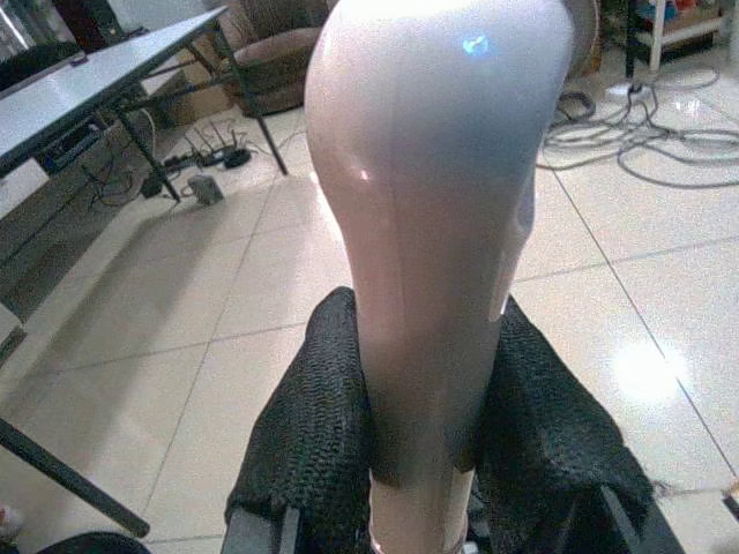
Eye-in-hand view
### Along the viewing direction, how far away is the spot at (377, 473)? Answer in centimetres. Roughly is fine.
8 cm, roughly.

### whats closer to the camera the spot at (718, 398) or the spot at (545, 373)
The spot at (545, 373), it seems.

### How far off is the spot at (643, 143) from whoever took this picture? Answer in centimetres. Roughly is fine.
132 cm.

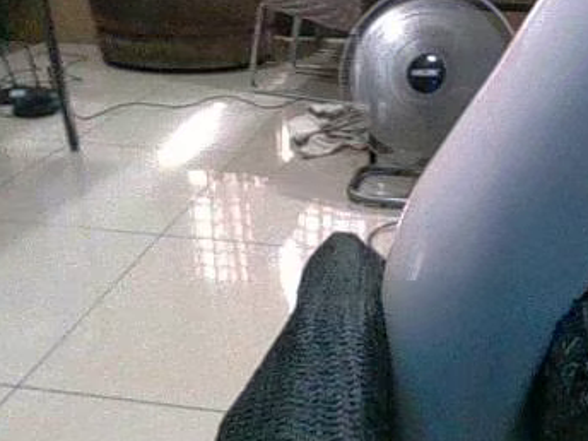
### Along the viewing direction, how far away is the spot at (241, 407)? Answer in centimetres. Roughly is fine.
7 cm, roughly.

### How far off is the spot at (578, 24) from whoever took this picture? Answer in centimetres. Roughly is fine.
6 cm.

